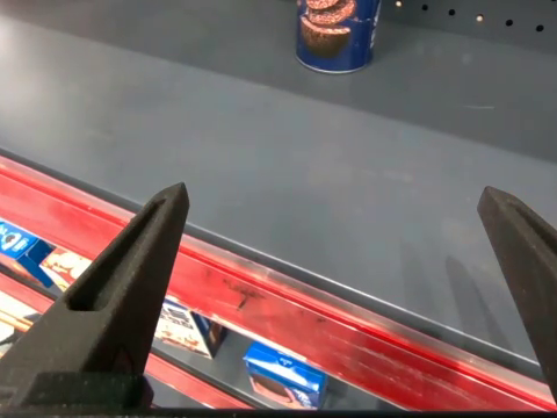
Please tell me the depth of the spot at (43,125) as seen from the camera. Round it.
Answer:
27 centimetres.
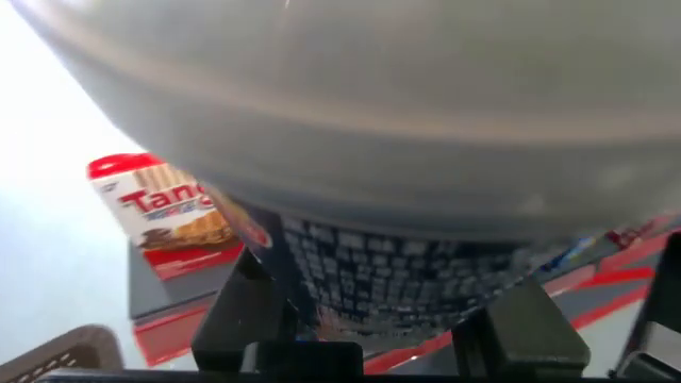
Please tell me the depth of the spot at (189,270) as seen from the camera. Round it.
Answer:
33 centimetres.
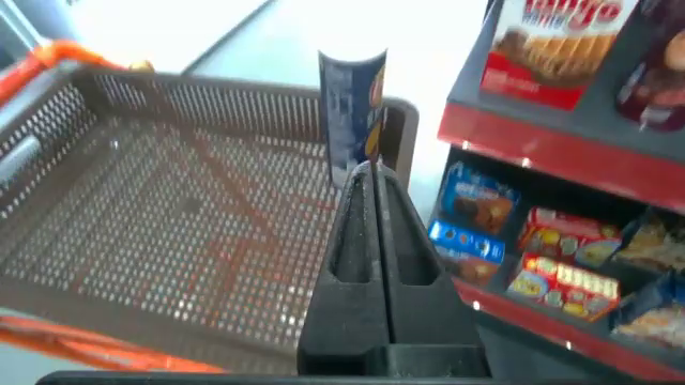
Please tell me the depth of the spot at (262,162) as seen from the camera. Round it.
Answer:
50 centimetres.
